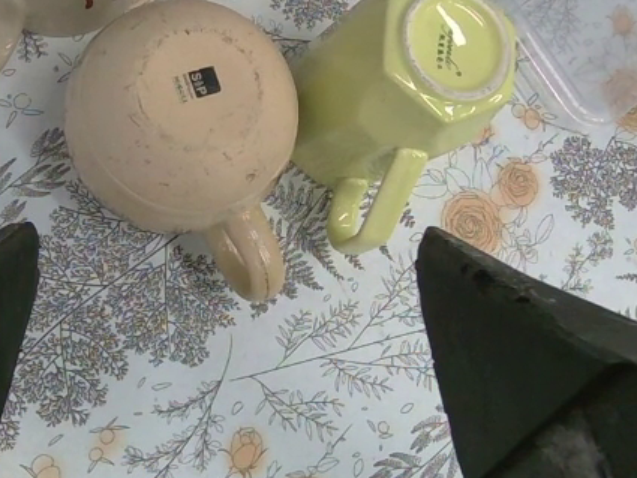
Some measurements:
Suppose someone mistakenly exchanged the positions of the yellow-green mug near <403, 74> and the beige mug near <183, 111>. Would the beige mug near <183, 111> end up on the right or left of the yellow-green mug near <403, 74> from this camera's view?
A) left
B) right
B
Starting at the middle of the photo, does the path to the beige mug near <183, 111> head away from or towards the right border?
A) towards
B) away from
B
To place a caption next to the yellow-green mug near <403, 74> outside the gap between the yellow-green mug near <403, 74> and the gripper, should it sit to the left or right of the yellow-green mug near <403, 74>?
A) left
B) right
B
